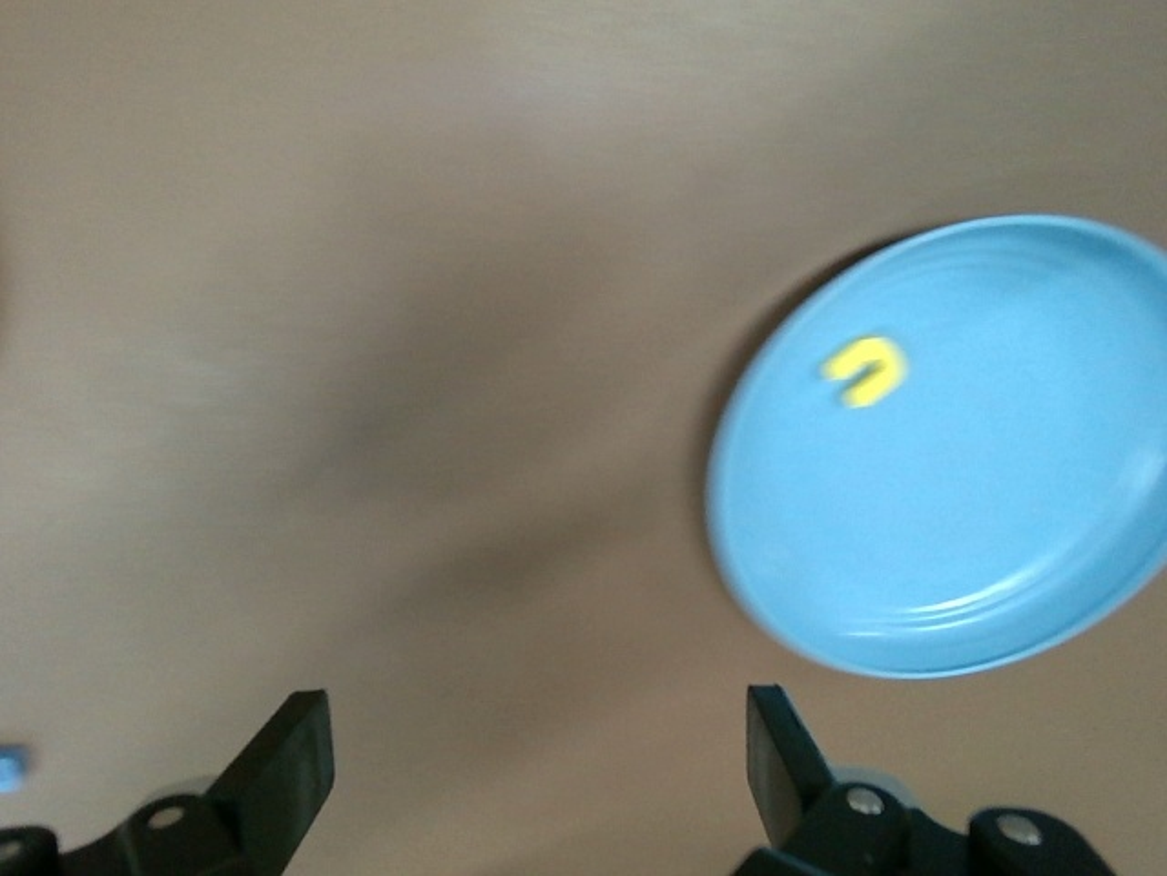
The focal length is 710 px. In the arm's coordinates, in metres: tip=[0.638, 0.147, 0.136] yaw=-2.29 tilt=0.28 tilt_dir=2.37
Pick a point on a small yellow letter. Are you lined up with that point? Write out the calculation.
Small yellow letter: at (863, 369)
Spot straight below the gripper: (562, 455)
Gap right in the picture ~ 0.117 m
Gap up in the picture ~ 0.037 m
Picture right, in the arm's axes = (cos(yaw), sin(yaw)) = (cos(-2.29), sin(-2.29)) = (-0.659, -0.752)
Picture up, in the arm's axes = (-sin(yaw), cos(yaw)) = (0.752, -0.659)
Move = gap right * picture right + gap up * picture up = 0.117 * (-0.659, -0.752) + 0.037 * (0.752, -0.659) = (-0.049, -0.112) m
Goal = tip + move = (0.638, 0.147) + (-0.049, -0.112) = (0.589, 0.035) m
Length of the move = sqrt((-0.049)**2 + (-0.112)**2) = 0.122 m
Lined up (within 0.02 m)? 0.122 >= 0.02, so no
